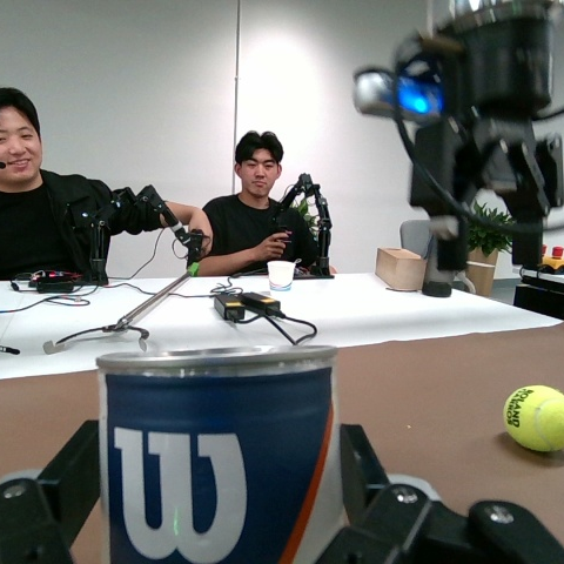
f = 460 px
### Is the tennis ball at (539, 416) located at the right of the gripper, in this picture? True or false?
true

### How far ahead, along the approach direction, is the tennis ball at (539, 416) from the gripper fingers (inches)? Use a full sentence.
The axial distance from the jaws to the tennis ball at (539, 416) is 11.1 in.

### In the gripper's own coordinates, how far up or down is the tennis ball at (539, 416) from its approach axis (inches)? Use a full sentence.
The TCP, moving up or down in the tool frame to center on the tennis ball at (539, 416), needs to go 3.7 in down.

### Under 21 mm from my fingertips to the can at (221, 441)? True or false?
false

